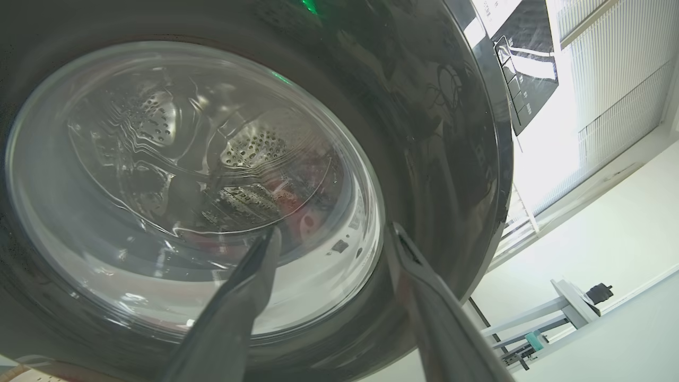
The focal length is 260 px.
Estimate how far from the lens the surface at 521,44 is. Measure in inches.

9.3

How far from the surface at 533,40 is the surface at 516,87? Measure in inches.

1.8

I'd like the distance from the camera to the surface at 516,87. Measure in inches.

10.6

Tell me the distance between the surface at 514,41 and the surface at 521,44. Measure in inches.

0.5

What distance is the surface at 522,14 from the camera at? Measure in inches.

8.6

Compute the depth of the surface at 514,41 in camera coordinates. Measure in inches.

9.1

